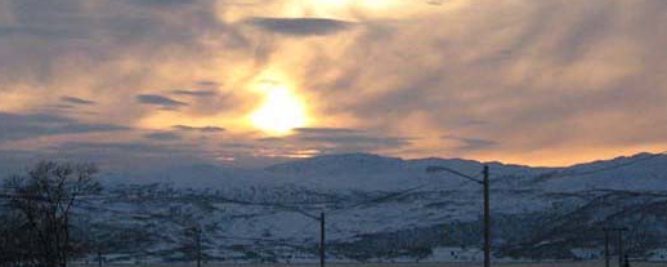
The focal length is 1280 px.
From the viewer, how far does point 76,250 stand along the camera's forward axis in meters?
72.9

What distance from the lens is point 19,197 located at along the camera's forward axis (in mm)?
72935

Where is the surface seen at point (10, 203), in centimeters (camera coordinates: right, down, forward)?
(-1845, 397, 7247)

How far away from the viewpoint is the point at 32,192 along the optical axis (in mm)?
75202

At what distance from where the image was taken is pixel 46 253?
58.8 m

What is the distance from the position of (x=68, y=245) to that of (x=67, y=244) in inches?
57.3

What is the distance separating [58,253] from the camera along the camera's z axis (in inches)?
2588

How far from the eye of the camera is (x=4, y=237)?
56828 millimetres

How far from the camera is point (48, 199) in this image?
237ft

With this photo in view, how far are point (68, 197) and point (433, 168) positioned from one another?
38.1 m

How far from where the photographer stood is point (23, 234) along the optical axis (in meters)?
62.3

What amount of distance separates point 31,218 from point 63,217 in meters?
4.20

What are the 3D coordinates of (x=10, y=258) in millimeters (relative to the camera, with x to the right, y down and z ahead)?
(-13803, 5344, 54169)

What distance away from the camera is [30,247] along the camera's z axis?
195ft

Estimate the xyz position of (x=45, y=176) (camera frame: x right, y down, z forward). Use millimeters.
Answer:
(-17237, 2540, 75999)
